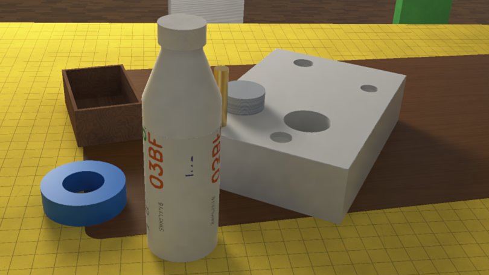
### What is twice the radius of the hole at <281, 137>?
0.02 m

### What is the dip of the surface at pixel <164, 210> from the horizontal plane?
90 degrees

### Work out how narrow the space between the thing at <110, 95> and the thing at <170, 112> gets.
0.13 m

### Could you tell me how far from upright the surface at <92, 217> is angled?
0 degrees

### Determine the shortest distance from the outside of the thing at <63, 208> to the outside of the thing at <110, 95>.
0.06 m

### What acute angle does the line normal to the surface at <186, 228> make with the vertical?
90 degrees

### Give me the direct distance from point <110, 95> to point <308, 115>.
0.23 m

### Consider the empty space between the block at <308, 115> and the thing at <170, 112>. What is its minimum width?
0.05 m

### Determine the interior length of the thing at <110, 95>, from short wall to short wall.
0.09 m

